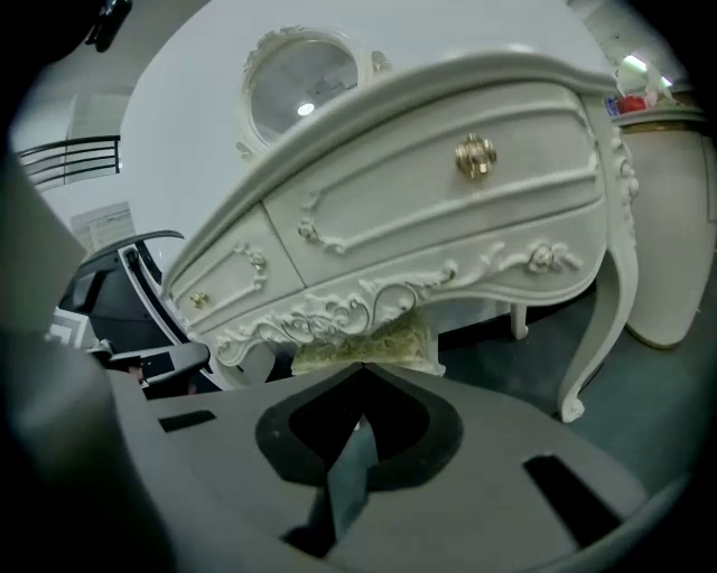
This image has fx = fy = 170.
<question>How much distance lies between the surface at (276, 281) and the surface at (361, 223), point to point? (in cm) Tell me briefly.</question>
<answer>approx 13 centimetres</answer>
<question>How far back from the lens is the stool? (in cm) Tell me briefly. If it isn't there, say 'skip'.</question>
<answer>34 centimetres.</answer>
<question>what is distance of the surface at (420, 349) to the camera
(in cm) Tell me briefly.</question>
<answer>Somewhere near 29 centimetres.</answer>
